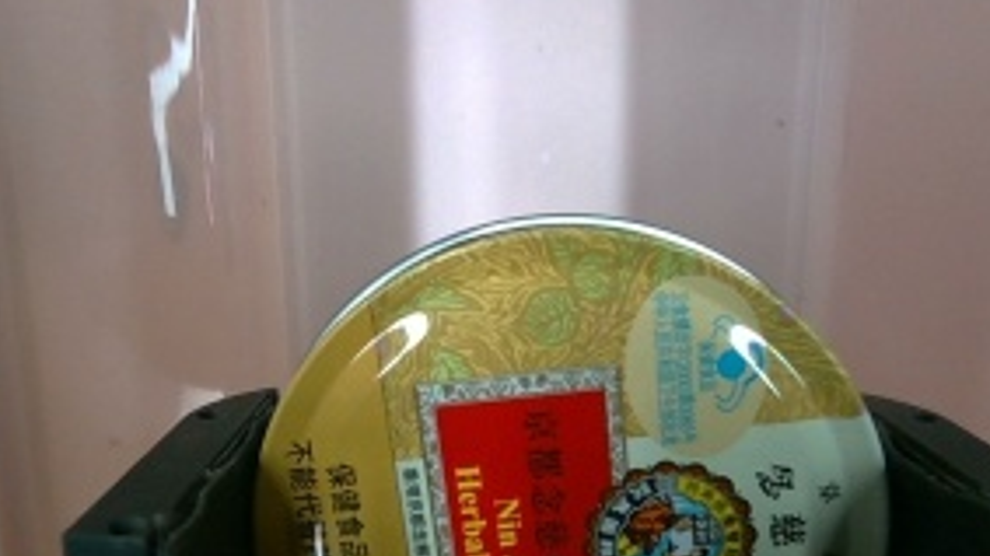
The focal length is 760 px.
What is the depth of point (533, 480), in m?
0.072
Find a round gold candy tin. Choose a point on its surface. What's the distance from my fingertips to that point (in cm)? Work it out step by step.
Where the fingertips would meet: pixel (545, 431), depth ≈ 11.2 cm
Round gold candy tin: pixel (571, 522), depth ≈ 7.2 cm
Forward = object depth - fingertip depth = 7.2 - 11.2 = -4.0 cm
Right of the fingertips ≈ -0.1 cm
Down from the fingertips ≈ 0.6 cm
Straight-line distance = sqrt(forward^2 + right^2 + down^2) = sqrt((-4.0)^2 + (-0.1)^2 + 0.6^2) = 4.0 cm
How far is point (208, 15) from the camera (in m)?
0.195
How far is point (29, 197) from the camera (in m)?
0.205
